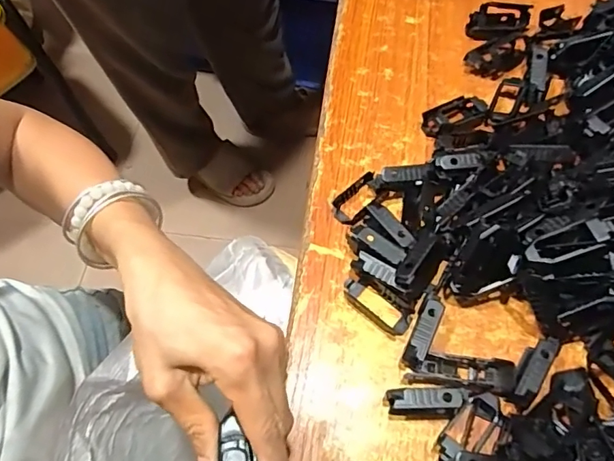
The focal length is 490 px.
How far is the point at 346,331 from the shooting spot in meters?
0.34

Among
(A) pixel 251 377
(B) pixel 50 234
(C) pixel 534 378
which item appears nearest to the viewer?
(A) pixel 251 377

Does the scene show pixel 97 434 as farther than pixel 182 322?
Yes

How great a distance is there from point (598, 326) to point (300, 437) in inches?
8.07

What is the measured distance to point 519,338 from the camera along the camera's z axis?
0.33m

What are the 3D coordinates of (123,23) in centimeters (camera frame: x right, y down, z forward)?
(-22.5, -25.3, 58.6)

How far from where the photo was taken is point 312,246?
14.42 inches

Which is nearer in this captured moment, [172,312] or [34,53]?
[172,312]

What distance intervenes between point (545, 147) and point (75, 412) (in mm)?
384

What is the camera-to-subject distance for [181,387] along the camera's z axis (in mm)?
237

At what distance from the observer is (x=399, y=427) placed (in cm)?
30.8

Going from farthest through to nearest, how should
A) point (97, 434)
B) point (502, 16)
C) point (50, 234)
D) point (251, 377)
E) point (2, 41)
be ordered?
point (50, 234) → point (2, 41) → point (502, 16) → point (97, 434) → point (251, 377)

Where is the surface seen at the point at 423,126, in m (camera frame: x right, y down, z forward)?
(0.098, -0.088, 0.414)

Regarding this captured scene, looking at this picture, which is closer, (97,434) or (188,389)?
(188,389)

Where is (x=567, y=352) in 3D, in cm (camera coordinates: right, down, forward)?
(17.2, 8.1, 32.8)

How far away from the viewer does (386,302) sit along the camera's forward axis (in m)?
0.35

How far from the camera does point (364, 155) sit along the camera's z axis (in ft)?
1.33

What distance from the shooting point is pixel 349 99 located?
43.4 cm

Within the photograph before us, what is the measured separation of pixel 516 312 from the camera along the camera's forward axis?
1.121 ft

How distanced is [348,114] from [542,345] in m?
0.24

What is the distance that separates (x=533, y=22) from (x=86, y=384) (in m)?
0.48

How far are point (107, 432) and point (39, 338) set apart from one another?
8.7 centimetres

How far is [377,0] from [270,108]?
1.955ft
